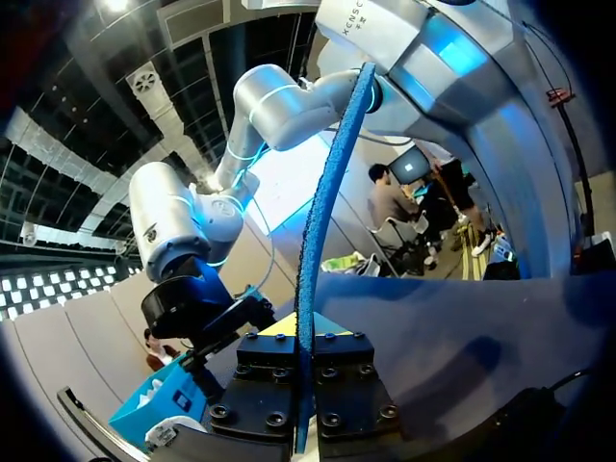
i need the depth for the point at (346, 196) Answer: 2063 millimetres.
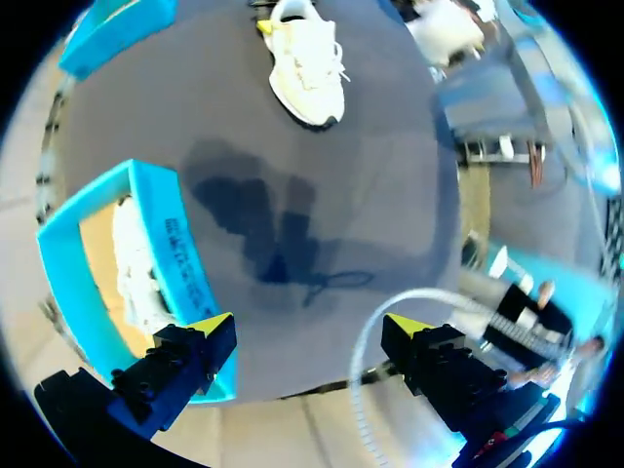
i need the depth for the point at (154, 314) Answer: 220 millimetres.
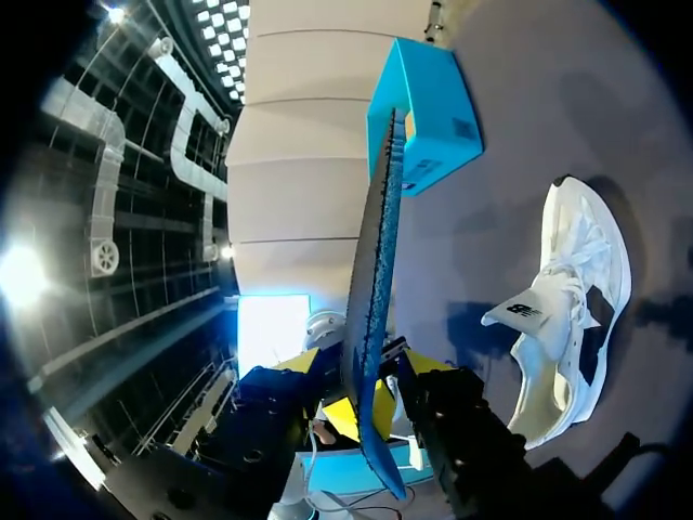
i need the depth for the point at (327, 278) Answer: 1953 millimetres.
